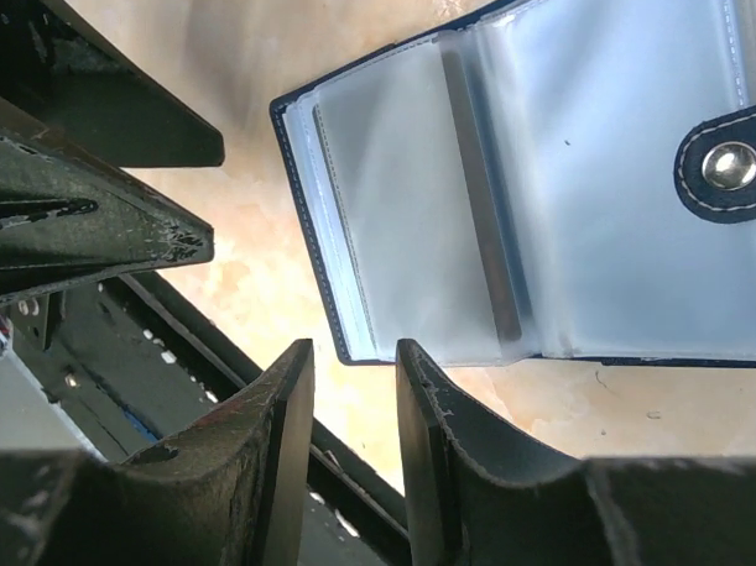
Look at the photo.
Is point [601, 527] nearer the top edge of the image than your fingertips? No.
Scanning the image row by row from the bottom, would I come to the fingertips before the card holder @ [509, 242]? Yes.
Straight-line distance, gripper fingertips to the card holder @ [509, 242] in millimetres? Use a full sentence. Measured at the fingertips, my distance to the card holder @ [509, 242] is 52 mm.
